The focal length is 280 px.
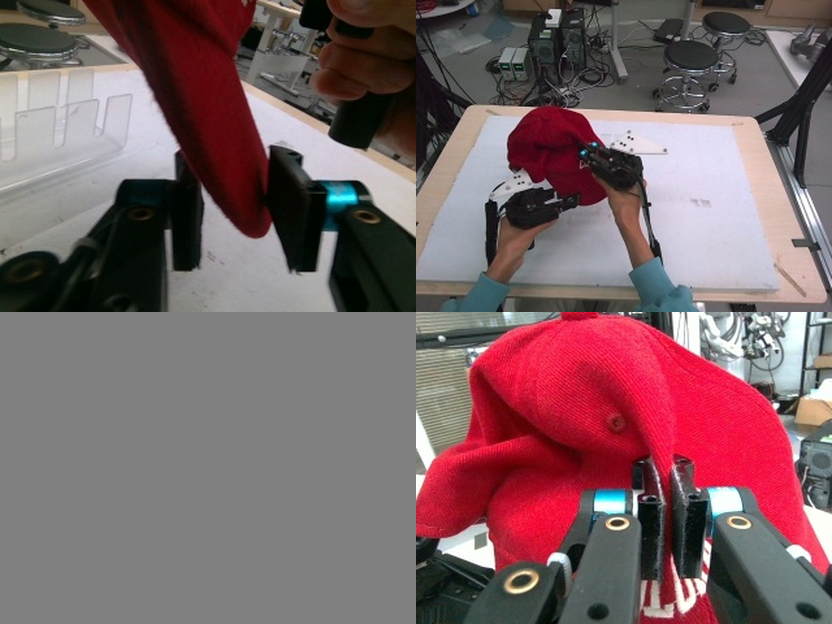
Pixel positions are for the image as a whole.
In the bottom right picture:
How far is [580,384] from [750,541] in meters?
0.079

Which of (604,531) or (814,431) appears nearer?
(604,531)

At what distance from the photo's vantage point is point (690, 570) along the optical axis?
0.084 m

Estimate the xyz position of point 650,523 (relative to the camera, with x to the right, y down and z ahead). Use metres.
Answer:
(0.008, 0.016, 0.082)

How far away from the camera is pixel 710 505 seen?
7.9 cm

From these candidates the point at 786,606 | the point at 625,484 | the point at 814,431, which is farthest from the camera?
the point at 814,431

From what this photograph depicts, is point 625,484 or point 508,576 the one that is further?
point 625,484

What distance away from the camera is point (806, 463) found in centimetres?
140.3

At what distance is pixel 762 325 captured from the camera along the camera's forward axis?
2.674 metres

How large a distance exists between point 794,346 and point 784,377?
0.314 meters

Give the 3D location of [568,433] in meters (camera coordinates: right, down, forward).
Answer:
(-0.026, -0.016, 0.133)

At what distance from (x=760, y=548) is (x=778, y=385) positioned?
3538 mm

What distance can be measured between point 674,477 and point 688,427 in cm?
4.9

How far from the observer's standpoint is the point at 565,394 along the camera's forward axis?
4.33 inches

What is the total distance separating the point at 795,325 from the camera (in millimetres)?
2740

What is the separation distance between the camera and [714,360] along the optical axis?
2775mm

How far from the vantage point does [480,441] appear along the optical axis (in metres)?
0.165
